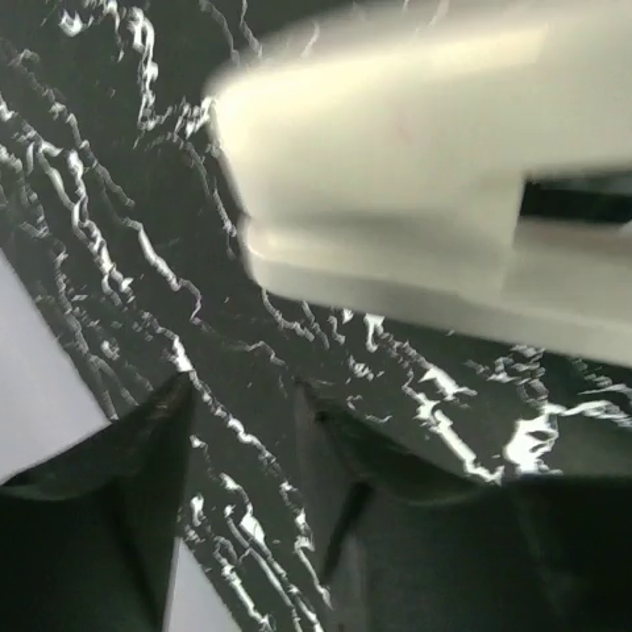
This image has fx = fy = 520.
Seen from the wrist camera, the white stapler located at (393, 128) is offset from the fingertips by 0.021 m right.
